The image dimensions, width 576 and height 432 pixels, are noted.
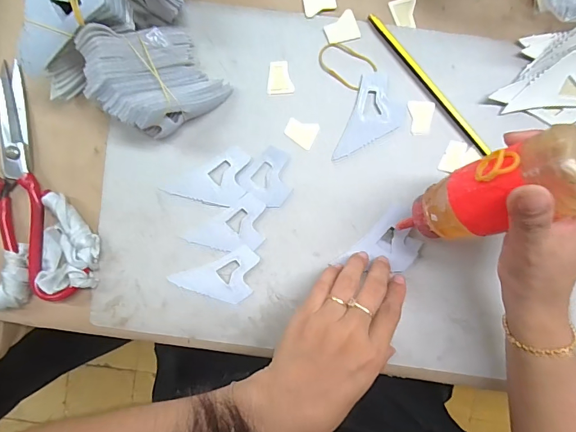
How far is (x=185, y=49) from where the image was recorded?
335 mm

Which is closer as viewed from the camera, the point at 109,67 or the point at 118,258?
the point at 109,67

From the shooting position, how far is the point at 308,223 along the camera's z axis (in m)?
0.355

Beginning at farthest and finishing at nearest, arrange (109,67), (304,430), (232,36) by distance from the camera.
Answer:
(232,36)
(109,67)
(304,430)

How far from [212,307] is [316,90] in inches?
8.57

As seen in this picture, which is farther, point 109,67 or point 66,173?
point 66,173

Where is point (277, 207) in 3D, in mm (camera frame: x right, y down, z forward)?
(-9, -8, 352)

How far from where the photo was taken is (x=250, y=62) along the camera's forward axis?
0.345 meters

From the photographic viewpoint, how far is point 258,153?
1.139 ft

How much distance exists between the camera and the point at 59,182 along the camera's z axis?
1.167 ft

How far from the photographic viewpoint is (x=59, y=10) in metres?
0.279

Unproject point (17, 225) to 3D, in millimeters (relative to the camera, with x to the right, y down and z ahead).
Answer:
(-245, 9, 352)

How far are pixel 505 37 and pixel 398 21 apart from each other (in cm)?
9.5

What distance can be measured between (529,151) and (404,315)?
7.60 inches

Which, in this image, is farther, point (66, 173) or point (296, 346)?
point (66, 173)

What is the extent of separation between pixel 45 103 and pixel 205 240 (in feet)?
0.618

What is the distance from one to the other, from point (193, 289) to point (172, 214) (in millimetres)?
71

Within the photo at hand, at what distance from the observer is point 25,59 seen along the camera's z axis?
11.05 inches

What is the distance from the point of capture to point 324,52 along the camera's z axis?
13.41 inches

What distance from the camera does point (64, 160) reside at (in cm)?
35.3

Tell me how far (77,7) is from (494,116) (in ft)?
1.138

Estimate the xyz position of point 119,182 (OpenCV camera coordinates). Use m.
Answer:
(-0.153, -0.031, 0.354)

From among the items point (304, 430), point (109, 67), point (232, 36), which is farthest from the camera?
point (232, 36)
